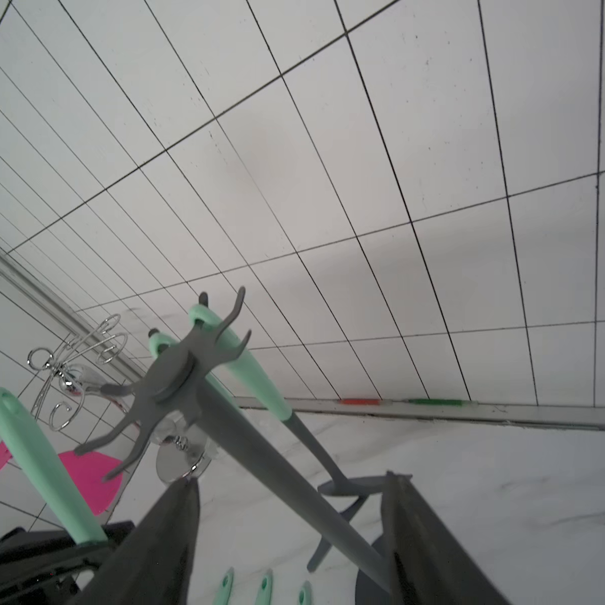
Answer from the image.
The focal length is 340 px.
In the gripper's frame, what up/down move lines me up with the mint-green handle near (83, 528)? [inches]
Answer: The up/down offset of the mint-green handle near (83, 528) from the tool axis, in the tool frame, is 4.6 in down.
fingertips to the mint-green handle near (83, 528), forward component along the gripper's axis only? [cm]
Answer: The along-axis distance from the fingertips to the mint-green handle near (83, 528) works out to 6.3 cm.
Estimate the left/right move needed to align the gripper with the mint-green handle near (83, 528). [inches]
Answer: The lateral shift required before the jaws line up with the mint-green handle near (83, 528) is 4.9 in left.
